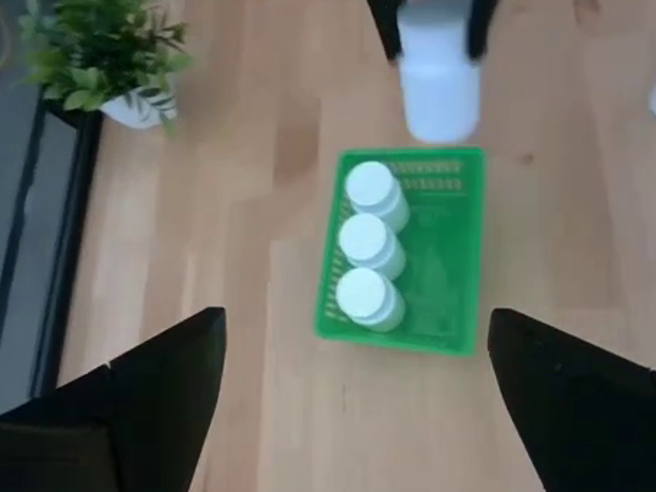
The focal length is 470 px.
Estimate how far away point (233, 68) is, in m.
0.54
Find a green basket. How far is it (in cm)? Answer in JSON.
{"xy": [440, 171], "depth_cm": 36.8}
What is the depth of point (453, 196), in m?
0.40
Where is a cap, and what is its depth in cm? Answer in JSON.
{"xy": [360, 287], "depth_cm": 33.0}
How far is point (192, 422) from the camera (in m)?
0.09
